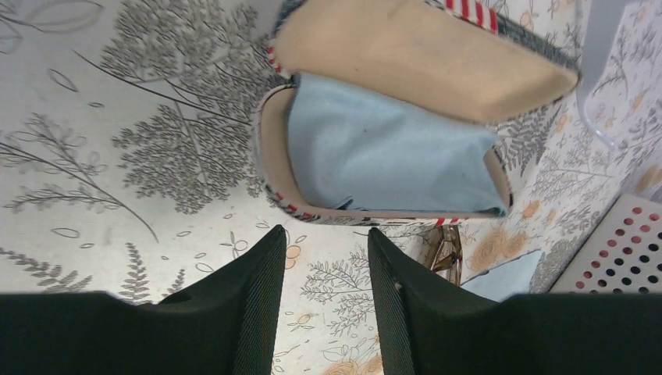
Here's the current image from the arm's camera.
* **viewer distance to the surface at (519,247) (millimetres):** 327
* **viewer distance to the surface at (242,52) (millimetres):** 135
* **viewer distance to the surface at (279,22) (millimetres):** 135
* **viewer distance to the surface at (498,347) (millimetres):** 41
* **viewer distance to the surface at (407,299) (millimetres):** 75
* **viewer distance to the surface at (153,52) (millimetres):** 120
